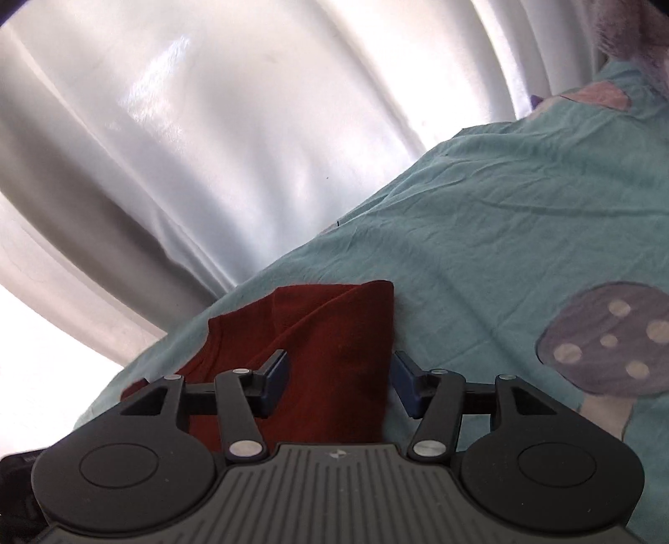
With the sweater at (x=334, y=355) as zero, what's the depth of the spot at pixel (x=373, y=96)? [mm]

~143 millimeters.

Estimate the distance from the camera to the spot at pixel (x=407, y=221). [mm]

~252 millimeters.

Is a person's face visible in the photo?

No, there isn't one.

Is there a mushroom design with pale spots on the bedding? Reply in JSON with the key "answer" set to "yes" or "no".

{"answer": "yes"}

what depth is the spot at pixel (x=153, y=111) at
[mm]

~287 millimeters.

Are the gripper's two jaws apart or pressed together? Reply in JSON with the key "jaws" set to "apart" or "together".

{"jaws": "apart"}

